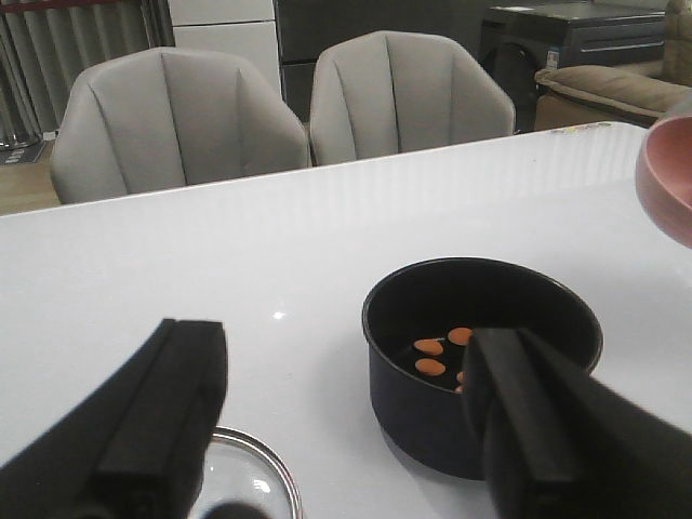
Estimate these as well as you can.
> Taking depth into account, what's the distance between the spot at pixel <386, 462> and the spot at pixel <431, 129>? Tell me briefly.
About 0.990 m, straight-line.
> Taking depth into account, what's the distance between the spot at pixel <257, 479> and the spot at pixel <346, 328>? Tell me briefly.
About 0.179 m, straight-line.
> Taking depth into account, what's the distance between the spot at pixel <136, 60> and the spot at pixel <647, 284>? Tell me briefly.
About 0.985 m, straight-line.
